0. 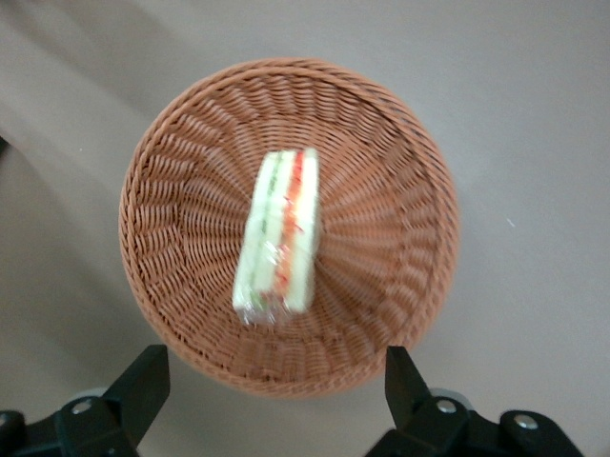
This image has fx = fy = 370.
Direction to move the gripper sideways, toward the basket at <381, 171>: right.
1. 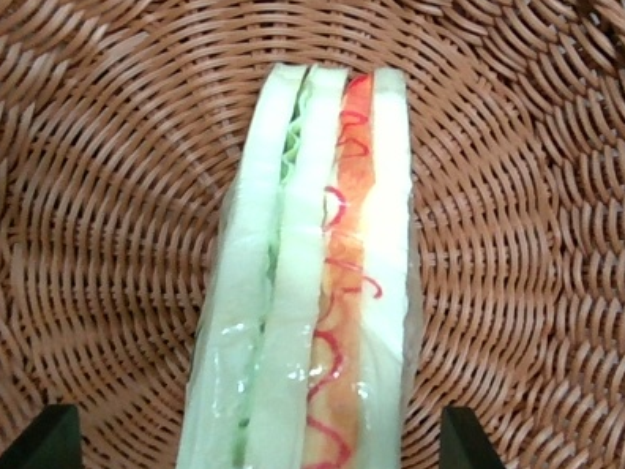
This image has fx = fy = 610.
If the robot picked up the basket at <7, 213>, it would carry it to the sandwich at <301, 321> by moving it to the right in the frame.
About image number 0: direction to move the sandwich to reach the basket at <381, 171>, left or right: right
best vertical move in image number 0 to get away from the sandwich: down
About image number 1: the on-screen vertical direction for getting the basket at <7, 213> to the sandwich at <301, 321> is down
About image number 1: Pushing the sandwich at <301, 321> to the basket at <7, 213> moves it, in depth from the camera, farther
